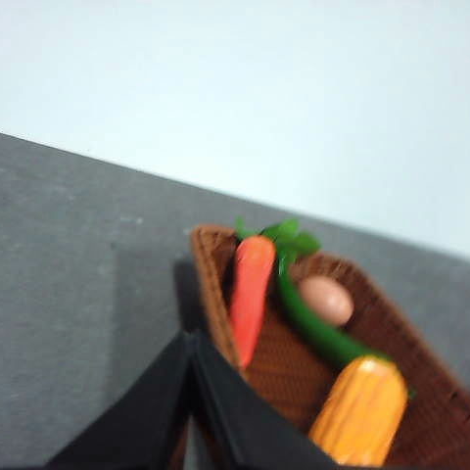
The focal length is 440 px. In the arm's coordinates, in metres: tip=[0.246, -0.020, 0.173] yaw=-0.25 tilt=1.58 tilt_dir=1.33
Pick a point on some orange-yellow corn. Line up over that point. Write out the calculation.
Orange-yellow corn: at (358, 410)
Where the gripper would land: below the image
Error right in the image ≈ 0.142 m
Error up in the image ≈ 0.125 m
Image right, in the arm's axes = (cos(yaw), sin(yaw)) = (cos(-0.25), sin(-0.25)) = (0.969, -0.247)
Image up, in the arm's axes = (-sin(yaw), cos(yaw)) = (0.247, 0.969)
Move = error right * image right + error up * image up = 0.142 * (0.969, -0.247) + 0.125 * (0.247, 0.969) = (0.168, 0.086) m
Goal = tip + move = (0.246, -0.020) + (0.168, 0.086) = (0.414, 0.066) m
Length of the move = sqrt(0.168^2 + 0.086^2) = 0.189 m
Already lined up (within 0.02 m)? 0.189 >= 0.02, so no
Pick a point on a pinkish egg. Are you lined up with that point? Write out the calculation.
Pinkish egg: at (326, 298)
Where the gripper would land: below the image
Error right in the image ≈ 0.167 m
Error up in the image ≈ 0.286 m
Image right, in the arm's axes = (cos(yaw), sin(yaw)) = (cos(-0.25), sin(-0.25)) = (0.969, -0.247)
Image up, in the arm's axes = (-sin(yaw), cos(yaw)) = (0.247, 0.969)
Move = error right * image right + error up * image up = 0.167 * (0.969, -0.247) + 0.286 * (0.247, 0.969) = (0.232, 0.236) m
Goal = tip + move = (0.246, -0.020) + (0.232, 0.236) = (0.478, 0.216) m
Length of the move = sqrt(0.232^2 + 0.236^2) = 0.331 m
Lined up (within 0.02 m)? 0.331 >= 0.02, so no
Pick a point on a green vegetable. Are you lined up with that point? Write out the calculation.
Green vegetable: at (316, 328)
Where the gripper would land: below the image
Error right in the image ≈ 0.152 m
Error up in the image ≈ 0.246 m
Image right, in the arm's axes = (cos(yaw), sin(yaw)) = (cos(-0.25), sin(-0.25)) = (0.969, -0.247)
Image up, in the arm's axes = (-sin(yaw), cos(yaw)) = (0.247, 0.969)
Move = error right * image right + error up * image up = 0.152 * (0.969, -0.247) + 0.246 * (0.247, 0.969) = (0.208, 0.201) m
Goal = tip + move = (0.246, -0.020) + (0.208, 0.201) = (0.454, 0.181) m
Length of the move = sqrt(0.208^2 + 0.201^2) = 0.289 m
Lined up (within 0.02 m)? 0.289 >= 0.02, so no
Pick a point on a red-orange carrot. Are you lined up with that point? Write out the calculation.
Red-orange carrot: at (250, 294)
Where the gripper would land: below the image
Error right in the image ≈ 0.081 m
Error up in the image ≈ 0.243 m
Image right, in the arm's axes = (cos(yaw), sin(yaw)) = (cos(-0.25), sin(-0.25)) = (0.969, -0.247)
Image up, in the arm's axes = (-sin(yaw), cos(yaw)) = (0.247, 0.969)
Move = error right * image right + error up * image up = 0.081 * (0.969, -0.247) + 0.243 * (0.247, 0.969) = (0.139, 0.215) m
Goal = tip + move = (0.246, -0.020) + (0.139, 0.215) = (0.385, 0.195) m
Length of the move = sqrt(0.139^2 + 0.215^2) = 0.256 m
Lined up (within 0.02 m)? 0.256 >= 0.02, so no
